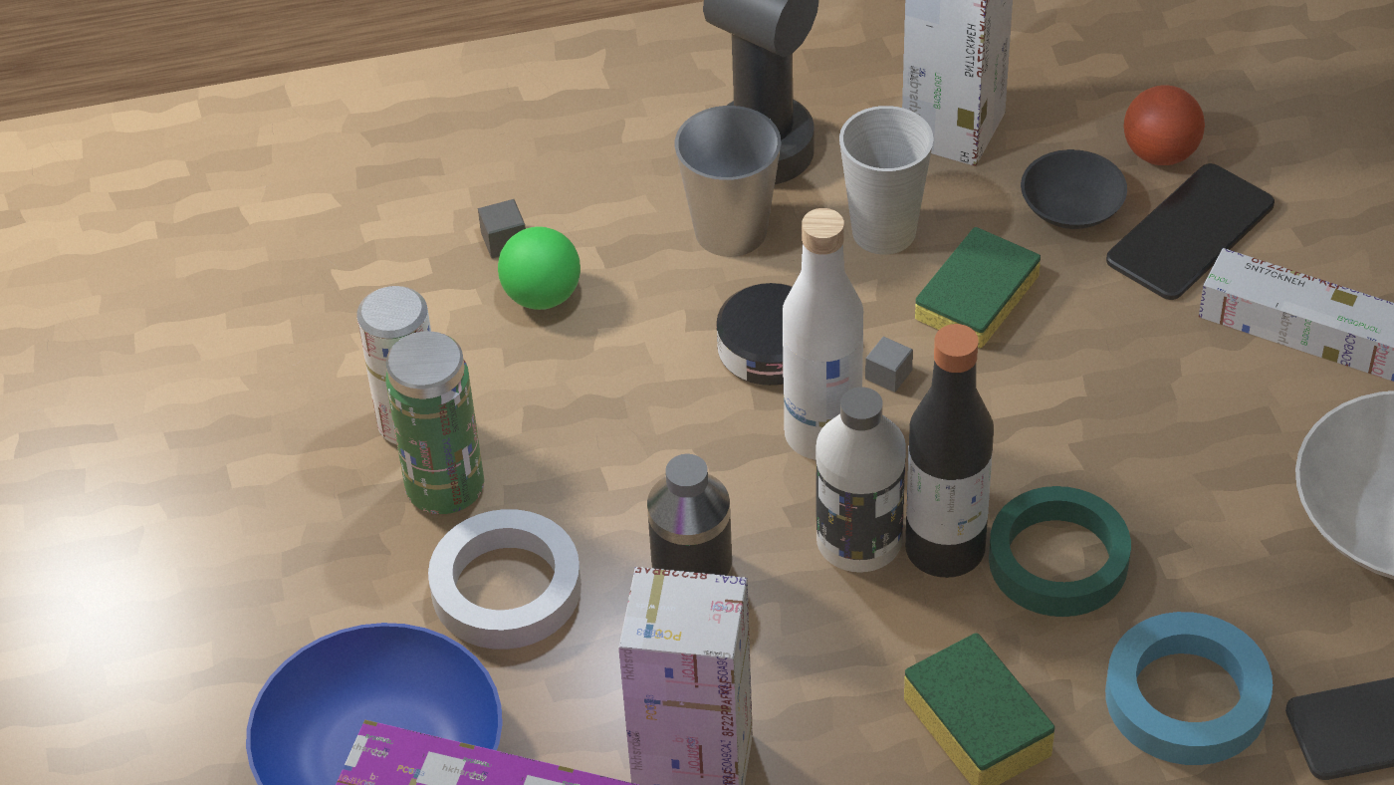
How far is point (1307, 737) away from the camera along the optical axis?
1964mm

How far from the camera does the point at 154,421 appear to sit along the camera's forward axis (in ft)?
7.227

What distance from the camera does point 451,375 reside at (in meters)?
2.024

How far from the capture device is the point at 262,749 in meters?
1.968

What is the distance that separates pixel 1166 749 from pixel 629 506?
449 millimetres

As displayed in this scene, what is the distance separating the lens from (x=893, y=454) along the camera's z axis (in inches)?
78.94

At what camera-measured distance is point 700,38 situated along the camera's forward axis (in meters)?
2.474

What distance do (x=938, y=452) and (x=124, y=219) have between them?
2.548 ft

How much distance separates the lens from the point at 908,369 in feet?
7.219

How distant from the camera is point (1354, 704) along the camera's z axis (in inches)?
77.99

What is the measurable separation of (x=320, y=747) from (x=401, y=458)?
9.22 inches

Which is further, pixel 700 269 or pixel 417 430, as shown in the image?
pixel 700 269

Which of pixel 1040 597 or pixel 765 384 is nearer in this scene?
pixel 1040 597

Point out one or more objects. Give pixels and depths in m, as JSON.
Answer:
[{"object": "ball", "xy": [539, 268], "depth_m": 2.218}, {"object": "bottle", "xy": [949, 462], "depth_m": 1.975}]

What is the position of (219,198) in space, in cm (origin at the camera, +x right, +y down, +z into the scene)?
(-40.4, -16.4, 236.3)

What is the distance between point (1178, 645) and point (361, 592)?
23.72 inches

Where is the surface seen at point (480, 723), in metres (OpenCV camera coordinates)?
(-0.154, 0.235, 1.983)
